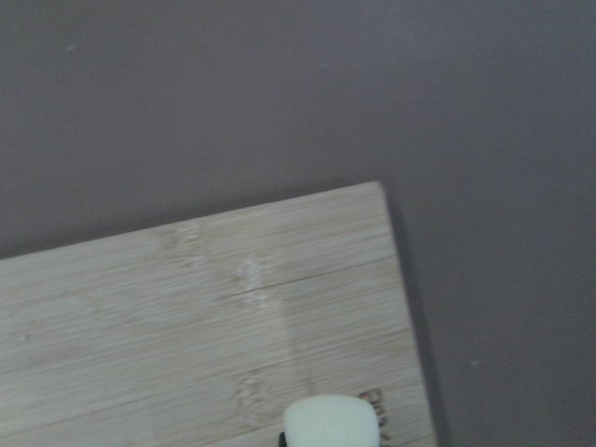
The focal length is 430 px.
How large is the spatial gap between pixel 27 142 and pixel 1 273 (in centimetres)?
6.0

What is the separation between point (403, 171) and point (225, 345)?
11.4 cm

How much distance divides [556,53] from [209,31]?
0.178m

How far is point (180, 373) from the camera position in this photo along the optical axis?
0.170m

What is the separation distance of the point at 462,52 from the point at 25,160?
0.697ft

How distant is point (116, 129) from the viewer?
19.5cm

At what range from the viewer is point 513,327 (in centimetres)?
20.9

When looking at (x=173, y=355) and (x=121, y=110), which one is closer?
(x=173, y=355)

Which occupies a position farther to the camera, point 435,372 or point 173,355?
point 435,372

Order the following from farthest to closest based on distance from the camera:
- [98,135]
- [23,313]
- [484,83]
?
[484,83]
[98,135]
[23,313]

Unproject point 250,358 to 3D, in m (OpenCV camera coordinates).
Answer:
(-0.019, 0.053, 0.174)

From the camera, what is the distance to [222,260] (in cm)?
17.7

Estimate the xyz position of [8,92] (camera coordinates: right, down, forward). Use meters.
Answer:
(-0.128, -0.059, 0.190)

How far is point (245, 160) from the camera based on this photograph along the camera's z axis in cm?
20.0

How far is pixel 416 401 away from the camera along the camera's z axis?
0.182 m

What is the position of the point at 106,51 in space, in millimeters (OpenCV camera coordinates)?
(-87, -80, 197)

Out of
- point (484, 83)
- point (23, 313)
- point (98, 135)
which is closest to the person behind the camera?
point (23, 313)

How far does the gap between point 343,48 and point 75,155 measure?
5.25 inches

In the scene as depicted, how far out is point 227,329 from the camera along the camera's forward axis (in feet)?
0.572

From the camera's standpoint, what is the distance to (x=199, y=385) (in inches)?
6.73

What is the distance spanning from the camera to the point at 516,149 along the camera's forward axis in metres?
0.218

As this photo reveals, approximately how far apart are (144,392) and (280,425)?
55 millimetres

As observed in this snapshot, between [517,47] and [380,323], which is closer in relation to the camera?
[380,323]
